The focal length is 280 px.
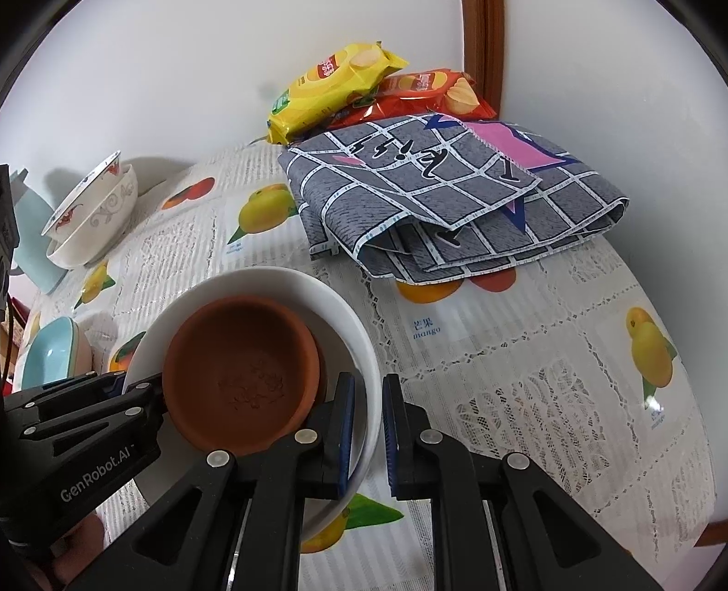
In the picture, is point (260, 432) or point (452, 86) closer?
point (260, 432)

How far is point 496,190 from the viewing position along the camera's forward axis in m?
0.18

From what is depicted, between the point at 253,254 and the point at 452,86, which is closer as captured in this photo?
the point at 253,254

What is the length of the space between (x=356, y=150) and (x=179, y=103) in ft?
1.15

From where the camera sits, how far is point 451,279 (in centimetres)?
15.9

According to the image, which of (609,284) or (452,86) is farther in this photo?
(452,86)

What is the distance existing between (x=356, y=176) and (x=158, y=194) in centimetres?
37.0

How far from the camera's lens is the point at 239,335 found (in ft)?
0.41

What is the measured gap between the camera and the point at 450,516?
45 mm

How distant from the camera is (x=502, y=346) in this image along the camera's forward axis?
0.483 ft

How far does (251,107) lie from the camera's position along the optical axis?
358 millimetres

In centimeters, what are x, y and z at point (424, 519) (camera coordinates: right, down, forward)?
(2.9, 10.7, 10.2)

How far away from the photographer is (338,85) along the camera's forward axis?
25.5 centimetres

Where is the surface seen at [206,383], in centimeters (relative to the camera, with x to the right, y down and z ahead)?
(-7.6, 4.2, 11.7)

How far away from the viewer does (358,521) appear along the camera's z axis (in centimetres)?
10.5

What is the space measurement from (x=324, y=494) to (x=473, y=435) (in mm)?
92

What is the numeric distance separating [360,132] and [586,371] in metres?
0.26

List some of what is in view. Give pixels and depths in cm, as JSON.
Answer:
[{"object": "folded grey checked cloth", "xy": [454, 198], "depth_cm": 17.9}]
